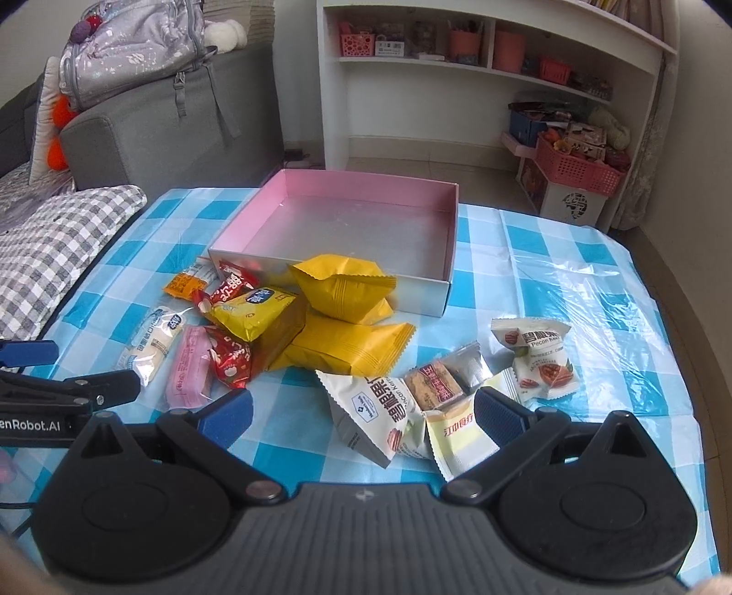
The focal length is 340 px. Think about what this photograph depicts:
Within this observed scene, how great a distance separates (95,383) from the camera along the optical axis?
4.99 inches

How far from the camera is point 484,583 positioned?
3.4 cm

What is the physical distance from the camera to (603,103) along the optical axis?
0.805 metres

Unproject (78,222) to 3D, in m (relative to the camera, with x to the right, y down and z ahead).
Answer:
(-0.434, -0.137, 0.372)

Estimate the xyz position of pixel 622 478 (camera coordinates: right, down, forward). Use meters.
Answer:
(0.053, 0.034, 0.048)

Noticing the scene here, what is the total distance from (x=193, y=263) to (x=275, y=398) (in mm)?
220

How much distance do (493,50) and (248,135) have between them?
0.825 metres

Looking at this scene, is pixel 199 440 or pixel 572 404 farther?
pixel 572 404

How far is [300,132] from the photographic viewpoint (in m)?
1.193

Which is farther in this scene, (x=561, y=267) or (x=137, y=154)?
(x=137, y=154)

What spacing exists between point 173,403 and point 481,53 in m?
1.226

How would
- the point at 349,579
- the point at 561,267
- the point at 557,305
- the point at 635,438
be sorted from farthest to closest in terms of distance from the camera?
the point at 561,267 → the point at 557,305 → the point at 635,438 → the point at 349,579

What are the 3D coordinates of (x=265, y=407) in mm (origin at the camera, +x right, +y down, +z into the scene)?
(-80, 78, 266)

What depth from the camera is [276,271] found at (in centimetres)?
33.0

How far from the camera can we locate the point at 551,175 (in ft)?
2.892

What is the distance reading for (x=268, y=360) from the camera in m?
0.268

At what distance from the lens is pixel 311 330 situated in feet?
0.851

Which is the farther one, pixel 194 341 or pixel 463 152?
pixel 463 152

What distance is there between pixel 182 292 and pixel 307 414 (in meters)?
0.204

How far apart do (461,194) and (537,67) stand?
0.570 meters

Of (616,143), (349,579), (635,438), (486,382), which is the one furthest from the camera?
(616,143)

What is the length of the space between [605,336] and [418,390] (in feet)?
0.759

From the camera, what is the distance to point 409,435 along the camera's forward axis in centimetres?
22.5
